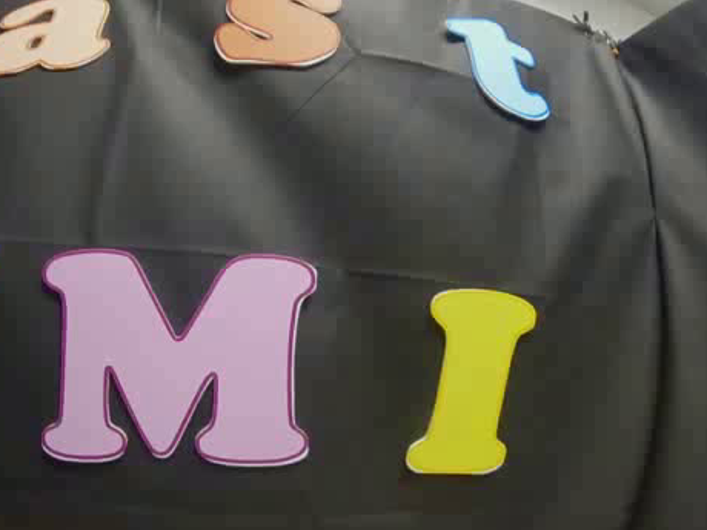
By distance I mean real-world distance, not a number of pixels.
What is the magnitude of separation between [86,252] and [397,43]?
2.049 feet

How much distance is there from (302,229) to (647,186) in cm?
71.3

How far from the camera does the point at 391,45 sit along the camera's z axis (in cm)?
77.1

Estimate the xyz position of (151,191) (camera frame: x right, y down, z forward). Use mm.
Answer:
(-257, -119, 601)

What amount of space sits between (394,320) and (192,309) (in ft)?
0.864

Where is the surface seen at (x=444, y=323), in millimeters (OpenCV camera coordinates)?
(127, 87, 666)

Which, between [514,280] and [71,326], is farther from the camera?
[514,280]

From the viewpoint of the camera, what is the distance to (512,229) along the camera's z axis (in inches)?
29.32

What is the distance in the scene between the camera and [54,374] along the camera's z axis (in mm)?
515

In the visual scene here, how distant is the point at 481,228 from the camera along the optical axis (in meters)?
0.727

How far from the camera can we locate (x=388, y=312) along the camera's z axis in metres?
0.653

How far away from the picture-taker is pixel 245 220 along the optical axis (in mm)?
625

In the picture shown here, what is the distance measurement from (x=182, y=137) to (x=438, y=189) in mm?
371

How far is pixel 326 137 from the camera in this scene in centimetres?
68.7

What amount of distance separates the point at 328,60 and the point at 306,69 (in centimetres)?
4.4

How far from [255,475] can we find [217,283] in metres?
0.284

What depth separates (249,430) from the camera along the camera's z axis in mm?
563

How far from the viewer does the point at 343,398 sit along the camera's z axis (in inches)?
24.00

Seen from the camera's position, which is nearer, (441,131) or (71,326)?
(71,326)

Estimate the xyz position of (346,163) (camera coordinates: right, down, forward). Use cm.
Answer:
(-0.6, -16.4, 68.6)
